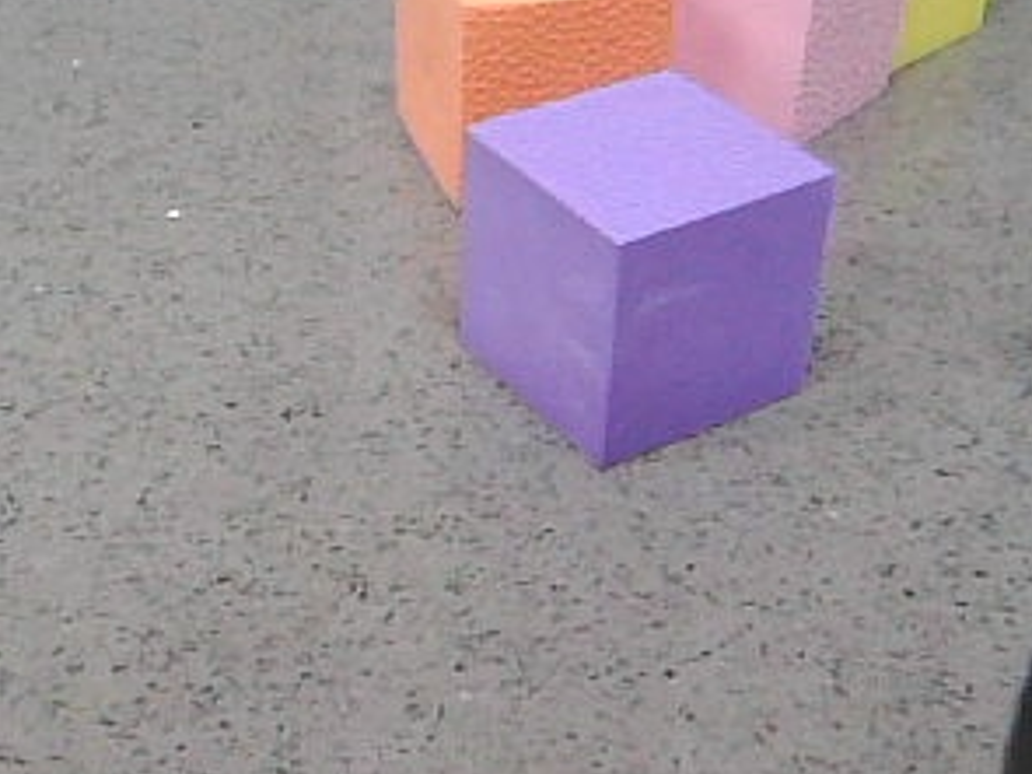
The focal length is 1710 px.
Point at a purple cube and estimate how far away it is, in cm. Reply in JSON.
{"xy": [641, 236], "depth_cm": 35.1}
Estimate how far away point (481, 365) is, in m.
0.42
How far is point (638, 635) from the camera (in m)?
0.34
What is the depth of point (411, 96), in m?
0.50
